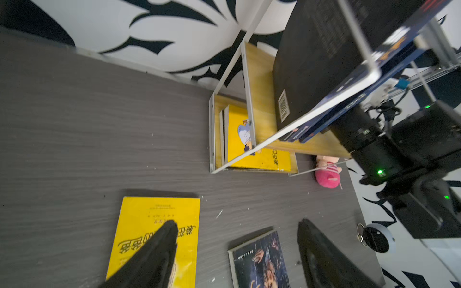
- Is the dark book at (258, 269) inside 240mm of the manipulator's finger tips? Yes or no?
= No
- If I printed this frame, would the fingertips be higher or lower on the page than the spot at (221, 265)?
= Higher
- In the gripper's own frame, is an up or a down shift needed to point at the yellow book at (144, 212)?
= Down
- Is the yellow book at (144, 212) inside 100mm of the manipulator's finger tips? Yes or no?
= No
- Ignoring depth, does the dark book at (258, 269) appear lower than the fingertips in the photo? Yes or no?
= Yes
